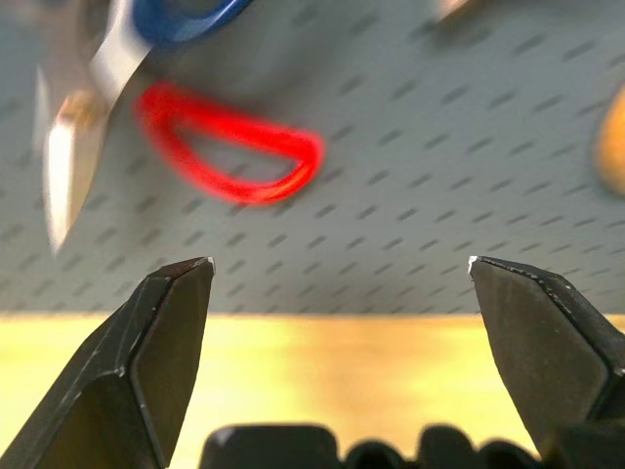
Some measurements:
Operator: What's the distance from my viewpoint to the pegboard located at [419, 177], in cm?
Robot: 21 centimetres
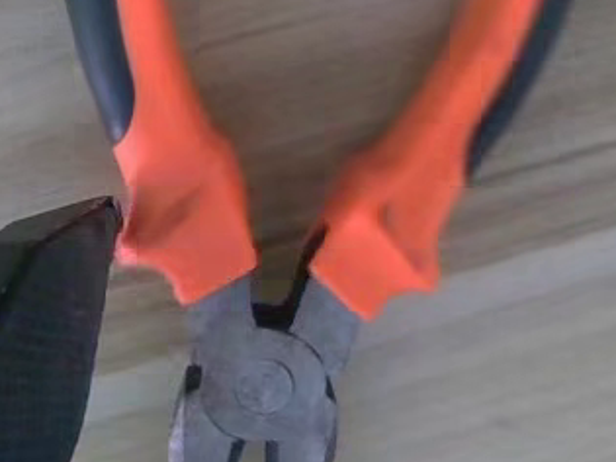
Operator: What's the distance from my viewpoint to the point at [182, 159], in cm?
Robot: 10 centimetres
